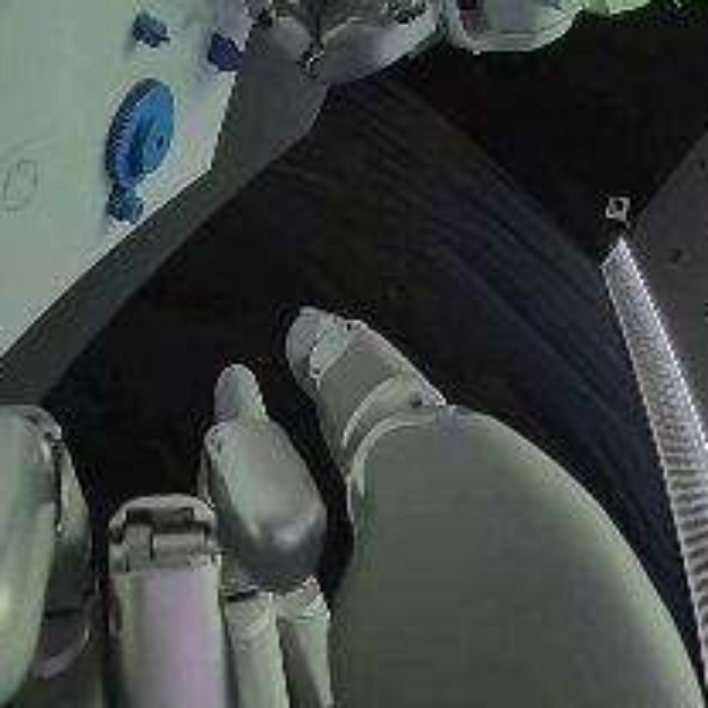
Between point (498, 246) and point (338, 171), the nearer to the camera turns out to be point (338, 171).
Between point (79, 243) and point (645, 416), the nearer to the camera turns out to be point (79, 243).
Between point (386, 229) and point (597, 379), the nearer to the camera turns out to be point (386, 229).
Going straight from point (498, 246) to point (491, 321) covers 1.8 ft.
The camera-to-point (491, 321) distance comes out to 4.7 ft.
